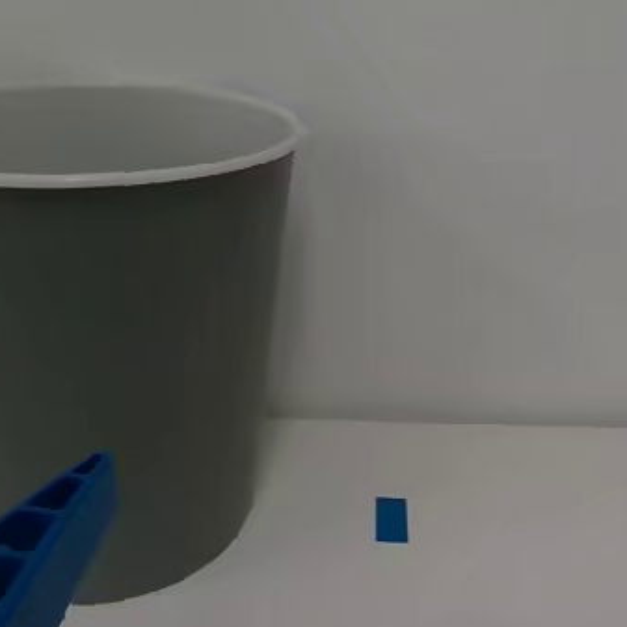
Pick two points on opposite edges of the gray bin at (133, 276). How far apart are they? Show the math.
Actual size: about 28.5 cm
Edges: (121, 86), (121, 598)
Apparent size = 598 - 86 = 512 px
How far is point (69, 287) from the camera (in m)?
0.279
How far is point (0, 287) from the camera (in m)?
0.275
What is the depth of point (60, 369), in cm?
29.9
